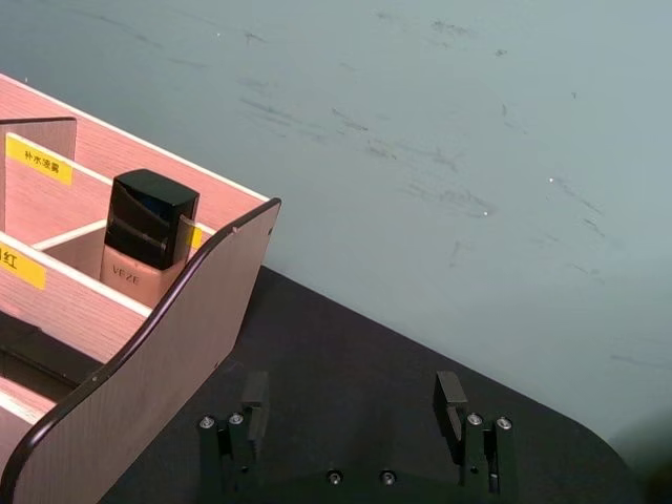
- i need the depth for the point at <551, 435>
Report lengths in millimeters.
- 391 mm
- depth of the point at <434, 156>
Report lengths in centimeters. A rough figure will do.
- 39 cm
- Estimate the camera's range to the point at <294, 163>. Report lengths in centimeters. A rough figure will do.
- 43 cm
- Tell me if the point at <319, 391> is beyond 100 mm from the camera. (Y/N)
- Y
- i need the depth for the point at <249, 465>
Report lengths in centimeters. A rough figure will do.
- 12 cm
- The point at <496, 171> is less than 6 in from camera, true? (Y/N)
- N
